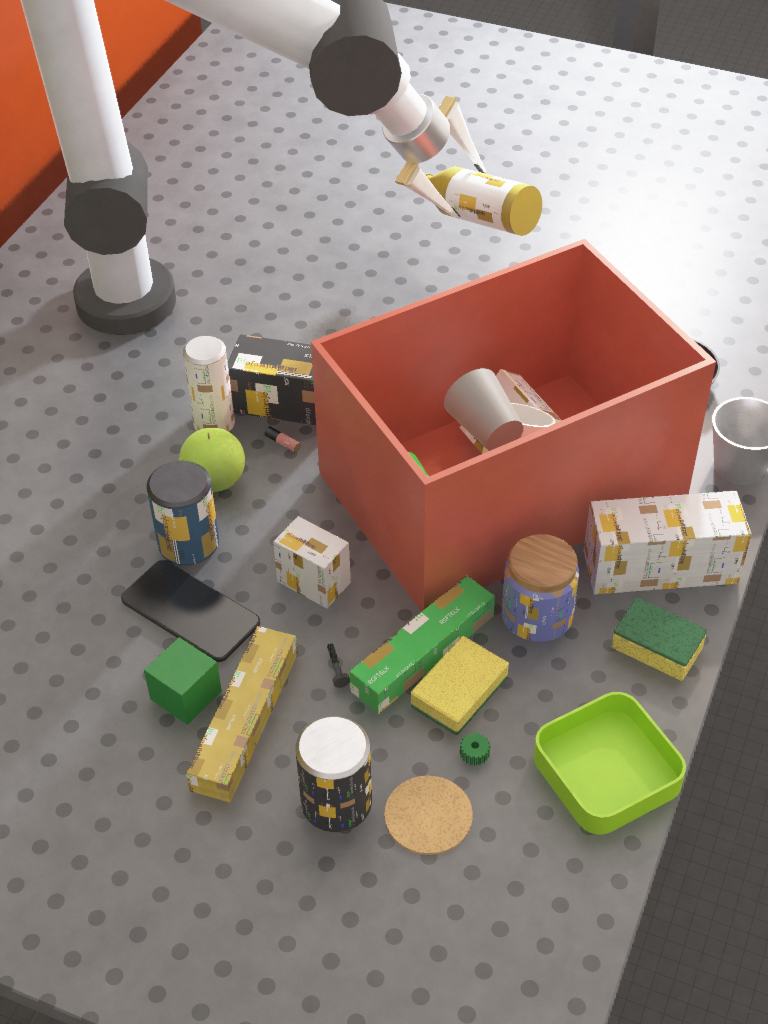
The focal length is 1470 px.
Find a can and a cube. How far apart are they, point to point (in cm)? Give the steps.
Can: at (183, 512), depth: about 168.6 cm
Cube: at (183, 680), depth: about 157.8 cm
Difference in the image plane: about 18.0 cm
Depth difference = 168.6 - 157.8 = 10.8 cm
Straight-line distance = sqrt(difference in the image plane^2 + depth difference^2) = sqrt(18.0^2 + 10.8^2) = 21.0 cm
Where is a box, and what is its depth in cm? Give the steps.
Position in the image: (666, 542)
Opposite edges: (584, 548), (750, 536)
Apparent size = sqrt((750 - 584)^2 + (548 - 536)^2) = 166 px
Physical size: about 19.2 cm
Depth = focal length * physical size / apparent size = 1470 * 19.2 / 166 = 170.0 cm
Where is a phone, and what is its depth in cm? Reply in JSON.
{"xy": [190, 610], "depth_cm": 170.2}
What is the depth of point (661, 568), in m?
1.694
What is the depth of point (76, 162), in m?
1.863
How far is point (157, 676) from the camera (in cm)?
158.2
